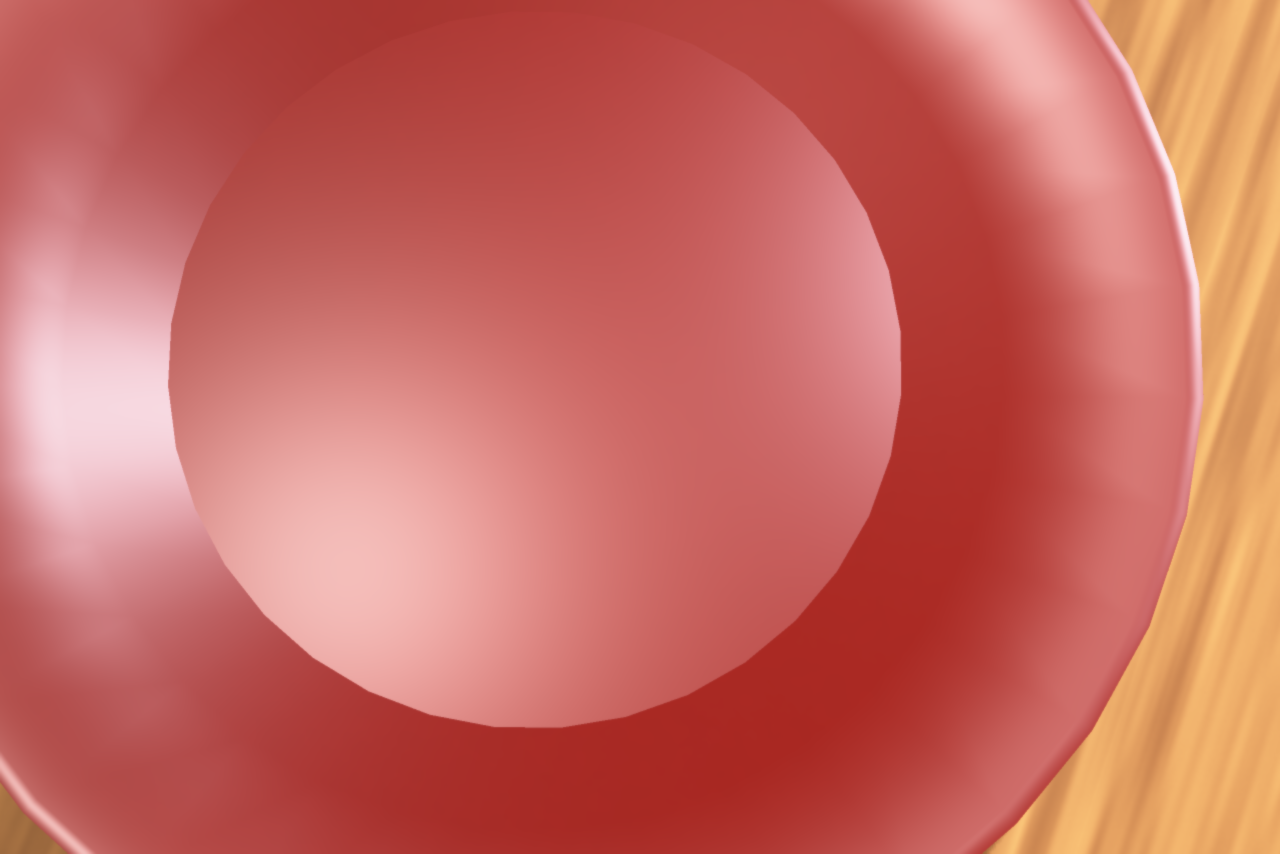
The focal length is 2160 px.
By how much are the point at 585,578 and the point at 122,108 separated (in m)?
0.113

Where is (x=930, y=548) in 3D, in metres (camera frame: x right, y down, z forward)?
(0.049, 0.020, 0.361)

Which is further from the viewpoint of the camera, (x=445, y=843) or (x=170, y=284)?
(x=170, y=284)

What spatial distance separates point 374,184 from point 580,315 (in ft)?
0.141

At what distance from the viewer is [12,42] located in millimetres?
364

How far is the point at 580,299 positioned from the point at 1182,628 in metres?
0.117

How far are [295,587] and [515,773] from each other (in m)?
0.049

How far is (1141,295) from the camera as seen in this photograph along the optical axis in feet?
1.172

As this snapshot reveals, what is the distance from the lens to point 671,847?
34.8 cm

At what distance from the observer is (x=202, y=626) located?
35.9cm

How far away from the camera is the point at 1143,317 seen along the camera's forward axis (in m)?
0.356

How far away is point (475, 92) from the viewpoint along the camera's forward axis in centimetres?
38.0

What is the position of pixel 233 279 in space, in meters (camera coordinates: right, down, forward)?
(-0.070, -0.026, 0.374)

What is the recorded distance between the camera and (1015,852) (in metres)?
0.360

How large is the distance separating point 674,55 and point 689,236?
1.31 inches

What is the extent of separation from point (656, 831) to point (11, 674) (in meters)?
0.107

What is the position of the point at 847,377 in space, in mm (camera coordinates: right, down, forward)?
(36, -9, 371)

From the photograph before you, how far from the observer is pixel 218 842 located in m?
0.343

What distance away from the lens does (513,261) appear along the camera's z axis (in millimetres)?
374

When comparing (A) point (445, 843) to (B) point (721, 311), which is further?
(B) point (721, 311)
